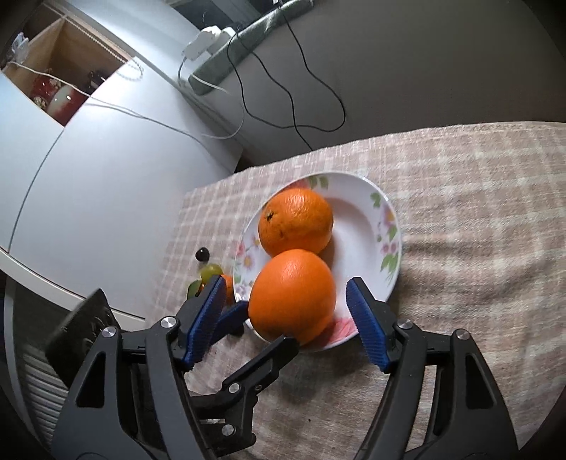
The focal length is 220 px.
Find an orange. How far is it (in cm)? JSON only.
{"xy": [293, 291], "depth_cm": 13.5}
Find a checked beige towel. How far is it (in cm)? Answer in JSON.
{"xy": [458, 229], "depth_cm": 14.5}
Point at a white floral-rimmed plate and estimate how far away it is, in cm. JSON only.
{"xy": [364, 246], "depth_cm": 18.4}
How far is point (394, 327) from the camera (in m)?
0.068
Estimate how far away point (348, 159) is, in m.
0.259
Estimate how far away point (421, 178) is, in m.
0.188
